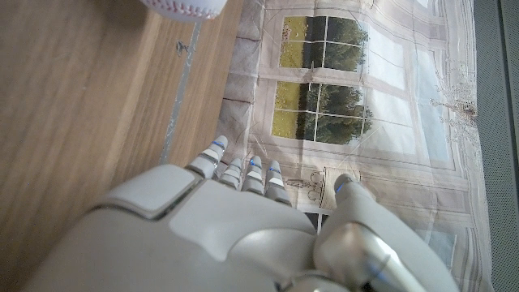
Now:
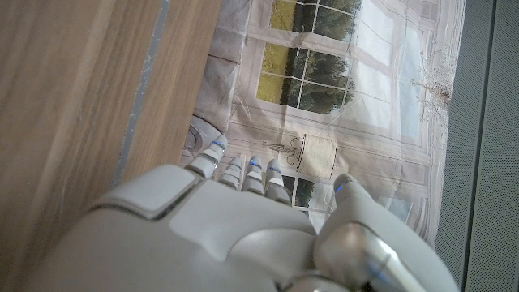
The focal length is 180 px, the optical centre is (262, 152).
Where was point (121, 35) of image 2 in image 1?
[147, 111]
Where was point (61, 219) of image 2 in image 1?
out of view
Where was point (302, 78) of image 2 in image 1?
[316, 111]
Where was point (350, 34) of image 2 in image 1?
[361, 64]
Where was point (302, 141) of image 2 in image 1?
[323, 174]
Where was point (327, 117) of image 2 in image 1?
[346, 147]
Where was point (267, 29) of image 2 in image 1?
[277, 69]
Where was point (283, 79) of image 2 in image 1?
[297, 113]
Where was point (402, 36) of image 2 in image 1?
[414, 59]
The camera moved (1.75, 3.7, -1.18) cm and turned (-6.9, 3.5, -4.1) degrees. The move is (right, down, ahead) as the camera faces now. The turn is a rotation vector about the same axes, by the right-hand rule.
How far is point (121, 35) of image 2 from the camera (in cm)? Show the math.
In image 1: (147, 111)
Lens distortion: small, but non-square pixels can throw off triangulation
Depth ~ 16.5 cm
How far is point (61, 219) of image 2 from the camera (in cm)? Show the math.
In image 1: out of view, so can't triangulate
Depth ~ 14.7 cm
